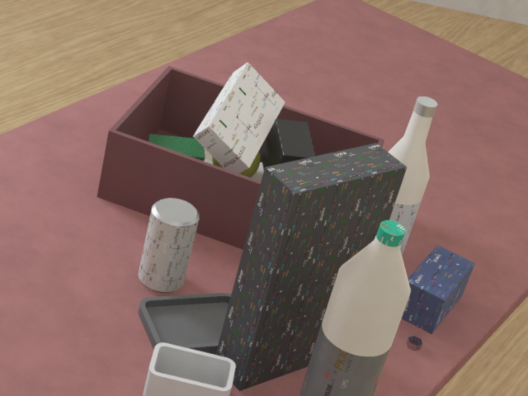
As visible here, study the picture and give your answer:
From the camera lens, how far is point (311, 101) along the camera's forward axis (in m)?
2.281

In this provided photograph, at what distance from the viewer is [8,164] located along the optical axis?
1875 mm

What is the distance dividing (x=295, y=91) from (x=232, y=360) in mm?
859

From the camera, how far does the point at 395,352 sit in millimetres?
1696

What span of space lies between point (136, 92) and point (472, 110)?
2.263ft

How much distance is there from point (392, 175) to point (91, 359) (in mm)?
450

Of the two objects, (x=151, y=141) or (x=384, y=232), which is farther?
(x=151, y=141)

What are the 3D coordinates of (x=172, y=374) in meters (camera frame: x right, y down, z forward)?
(-0.117, 0.227, 1.548)

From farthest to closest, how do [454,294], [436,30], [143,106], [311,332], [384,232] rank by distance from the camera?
[436,30] → [143,106] → [454,294] → [311,332] → [384,232]

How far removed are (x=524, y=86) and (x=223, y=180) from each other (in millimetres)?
1020

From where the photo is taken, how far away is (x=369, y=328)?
4.589 ft

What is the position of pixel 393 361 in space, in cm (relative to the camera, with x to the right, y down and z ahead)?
(18.1, 22.8, 167.8)

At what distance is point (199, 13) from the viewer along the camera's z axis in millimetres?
4444

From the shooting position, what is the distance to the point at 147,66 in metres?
4.002

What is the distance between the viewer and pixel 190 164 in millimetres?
1778

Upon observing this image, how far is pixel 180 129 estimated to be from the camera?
6.732 feet

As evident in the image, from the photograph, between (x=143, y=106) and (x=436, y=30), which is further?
(x=436, y=30)
